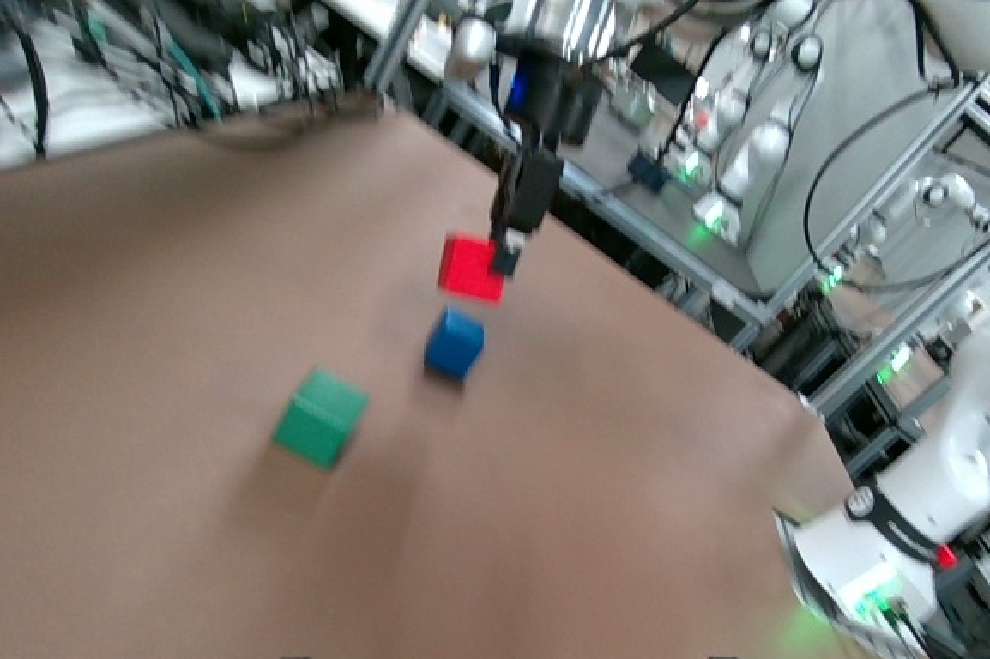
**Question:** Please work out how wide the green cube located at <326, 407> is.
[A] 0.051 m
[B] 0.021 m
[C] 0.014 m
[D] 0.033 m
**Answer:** [A] 0.051 m

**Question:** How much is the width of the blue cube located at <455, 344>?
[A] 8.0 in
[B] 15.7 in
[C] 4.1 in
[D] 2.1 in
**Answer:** [D] 2.1 in

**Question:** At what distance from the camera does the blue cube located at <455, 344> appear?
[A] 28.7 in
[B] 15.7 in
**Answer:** [A] 28.7 in

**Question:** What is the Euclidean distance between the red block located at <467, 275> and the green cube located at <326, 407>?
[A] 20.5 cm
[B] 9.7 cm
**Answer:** [A] 20.5 cm

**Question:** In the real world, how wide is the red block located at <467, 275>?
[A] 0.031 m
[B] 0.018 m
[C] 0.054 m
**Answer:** [C] 0.054 m

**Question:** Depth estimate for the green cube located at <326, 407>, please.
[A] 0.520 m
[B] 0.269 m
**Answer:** [A] 0.520 m

